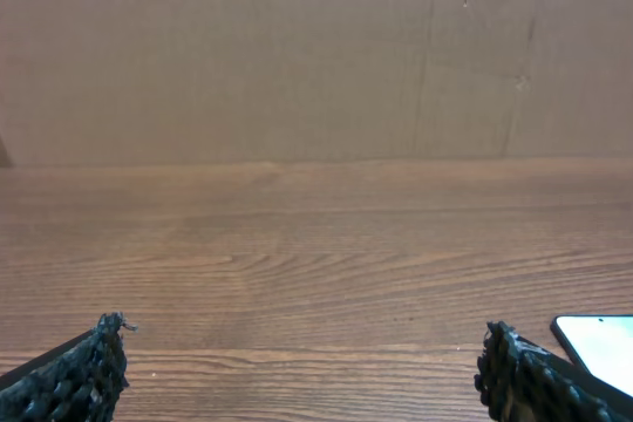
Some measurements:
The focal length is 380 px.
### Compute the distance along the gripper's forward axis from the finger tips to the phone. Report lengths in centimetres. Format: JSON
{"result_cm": 14.3}

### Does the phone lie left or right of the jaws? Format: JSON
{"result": "right"}

